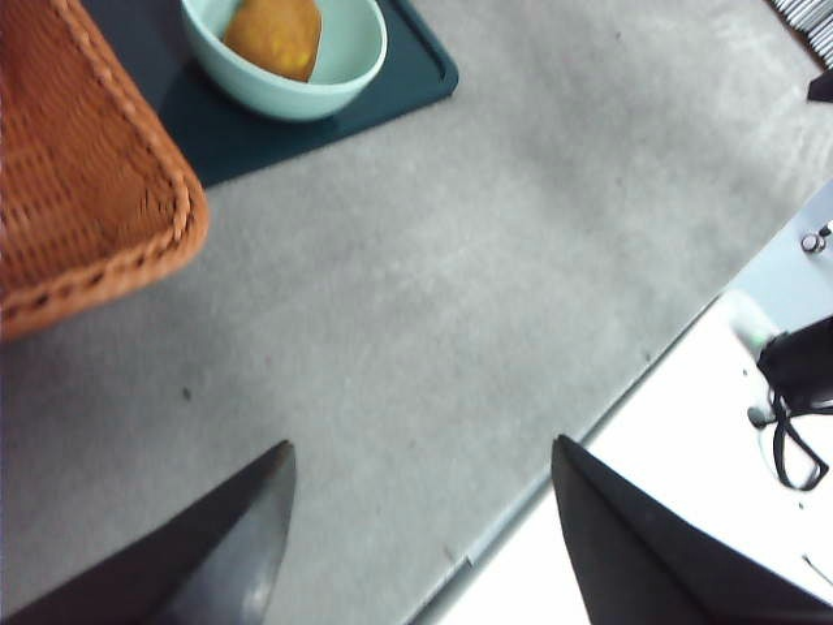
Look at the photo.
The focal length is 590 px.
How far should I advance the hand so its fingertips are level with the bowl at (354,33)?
12.7 inches
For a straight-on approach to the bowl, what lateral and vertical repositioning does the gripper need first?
1.9 inches left and 4.2 inches up
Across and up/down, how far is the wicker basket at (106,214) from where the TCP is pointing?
6.2 inches left and 0.6 inches up
